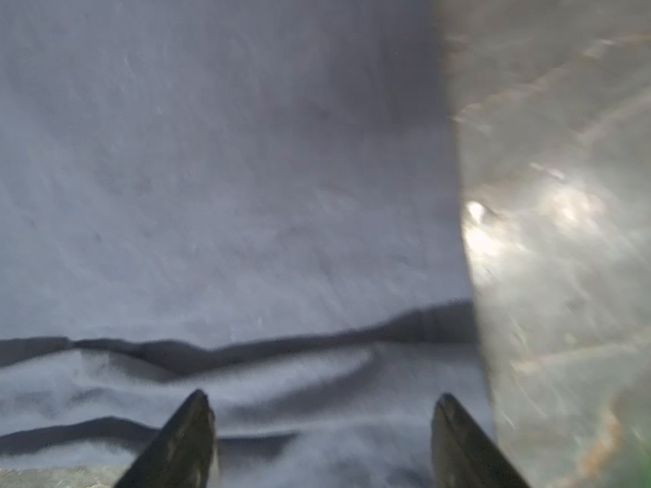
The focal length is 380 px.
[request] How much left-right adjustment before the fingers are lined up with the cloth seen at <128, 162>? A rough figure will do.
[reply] Left by 88 millimetres.
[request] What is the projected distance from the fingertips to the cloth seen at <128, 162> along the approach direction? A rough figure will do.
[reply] 98 millimetres.
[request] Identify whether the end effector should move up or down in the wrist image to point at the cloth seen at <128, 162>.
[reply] Up.
